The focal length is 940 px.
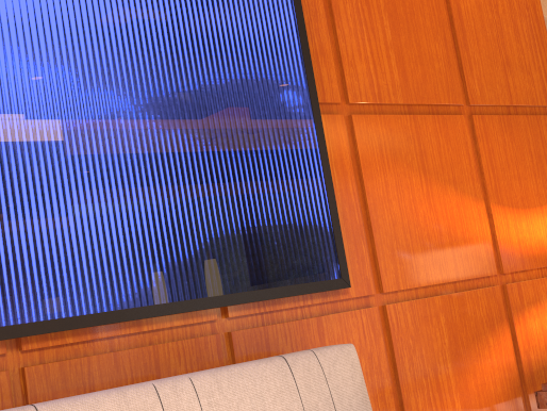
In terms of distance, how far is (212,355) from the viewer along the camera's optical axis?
10.8 ft

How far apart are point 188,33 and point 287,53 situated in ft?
1.56

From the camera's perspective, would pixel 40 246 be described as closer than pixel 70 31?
Yes

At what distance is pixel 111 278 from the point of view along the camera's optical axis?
304 cm

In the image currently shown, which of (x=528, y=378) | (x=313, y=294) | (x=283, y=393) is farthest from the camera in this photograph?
(x=528, y=378)

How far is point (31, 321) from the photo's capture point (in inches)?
112

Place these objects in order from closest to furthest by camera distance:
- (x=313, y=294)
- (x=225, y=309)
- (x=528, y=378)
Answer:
1. (x=225, y=309)
2. (x=313, y=294)
3. (x=528, y=378)

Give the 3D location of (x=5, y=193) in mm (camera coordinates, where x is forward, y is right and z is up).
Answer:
(2855, -823, 37)

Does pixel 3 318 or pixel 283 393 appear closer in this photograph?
pixel 3 318

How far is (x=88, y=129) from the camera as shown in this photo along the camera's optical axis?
3.08m

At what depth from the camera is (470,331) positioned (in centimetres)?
419

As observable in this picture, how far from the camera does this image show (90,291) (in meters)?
2.98

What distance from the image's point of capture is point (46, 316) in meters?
2.87

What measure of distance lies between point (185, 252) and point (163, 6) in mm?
896

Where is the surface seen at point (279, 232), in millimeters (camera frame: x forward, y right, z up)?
(3528, 20, -101)

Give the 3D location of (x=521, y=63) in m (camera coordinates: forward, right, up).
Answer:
(4.82, 1.25, 0.72)

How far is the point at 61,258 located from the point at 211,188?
655 millimetres

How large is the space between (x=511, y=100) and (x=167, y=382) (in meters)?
2.58

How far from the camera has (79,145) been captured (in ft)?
10.0

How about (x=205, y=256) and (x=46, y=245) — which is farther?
(x=205, y=256)

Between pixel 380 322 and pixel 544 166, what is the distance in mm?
1438

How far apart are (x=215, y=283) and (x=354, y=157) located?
98 centimetres

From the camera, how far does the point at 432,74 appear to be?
436cm
